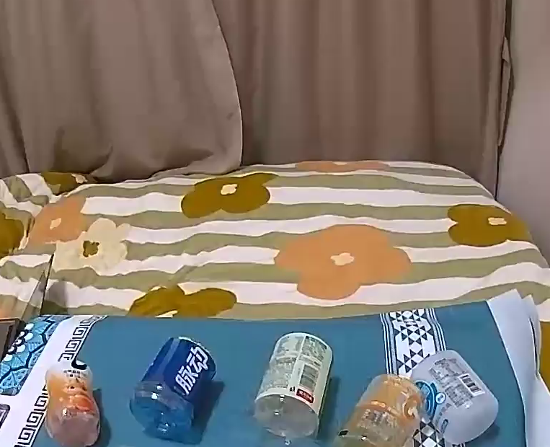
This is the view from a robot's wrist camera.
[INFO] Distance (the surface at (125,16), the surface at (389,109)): 3.2 feet
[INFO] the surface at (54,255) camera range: 3.8 feet
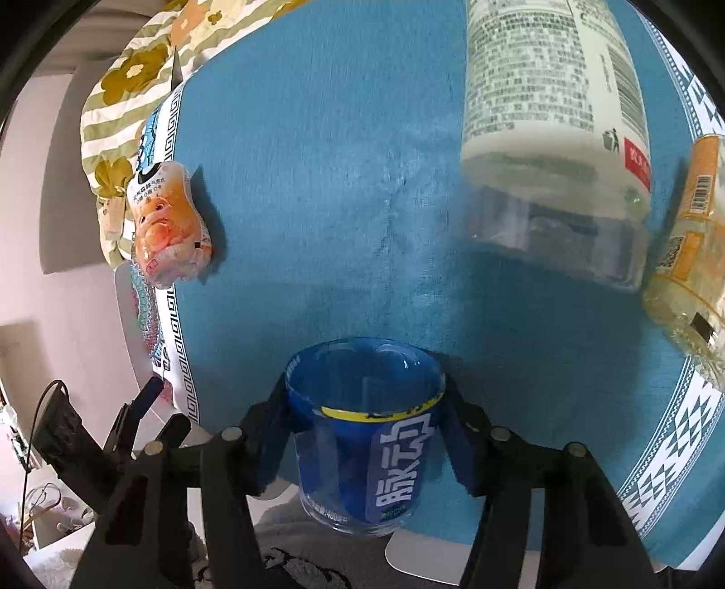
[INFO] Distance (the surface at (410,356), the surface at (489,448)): 0.2 feet
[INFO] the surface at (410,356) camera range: 0.4 feet
